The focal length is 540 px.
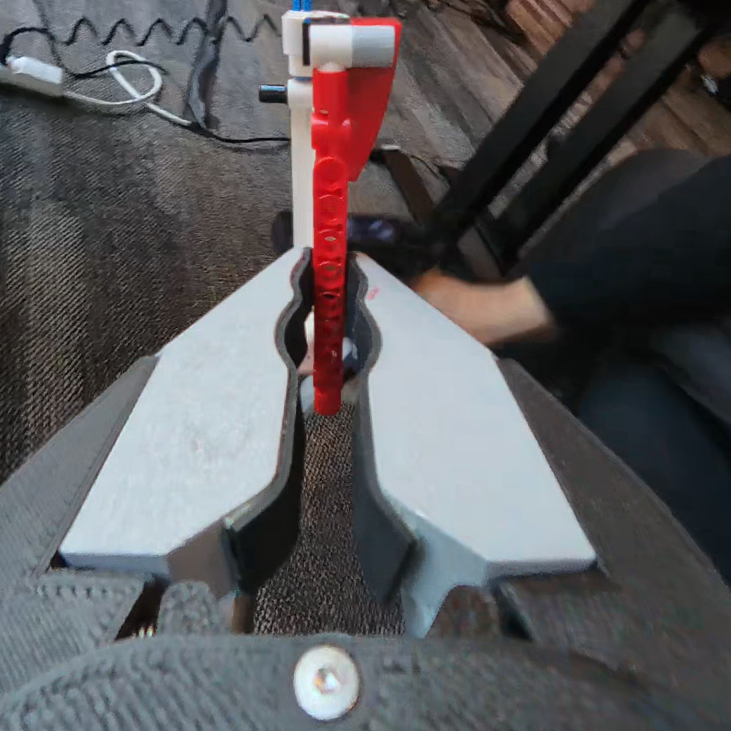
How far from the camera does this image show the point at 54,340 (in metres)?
0.678

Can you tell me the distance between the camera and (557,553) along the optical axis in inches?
2.72

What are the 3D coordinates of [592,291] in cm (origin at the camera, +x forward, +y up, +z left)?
(38.2, 5.4, -15.7)

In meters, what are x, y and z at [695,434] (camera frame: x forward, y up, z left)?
(0.352, -0.039, -0.202)

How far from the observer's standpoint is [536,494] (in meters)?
0.076

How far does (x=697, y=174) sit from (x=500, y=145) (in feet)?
2.152

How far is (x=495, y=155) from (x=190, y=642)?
103.3 centimetres

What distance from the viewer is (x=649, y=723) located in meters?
0.053

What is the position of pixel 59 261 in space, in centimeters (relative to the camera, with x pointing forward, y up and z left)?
(73.9, 15.2, 44.2)

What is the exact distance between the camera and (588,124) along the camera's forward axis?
0.981 m

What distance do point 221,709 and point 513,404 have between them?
2.27 inches

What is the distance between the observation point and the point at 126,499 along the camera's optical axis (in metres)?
0.072

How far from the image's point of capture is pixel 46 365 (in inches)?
25.82

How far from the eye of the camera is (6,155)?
2.596ft

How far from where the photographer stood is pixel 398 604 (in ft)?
2.402
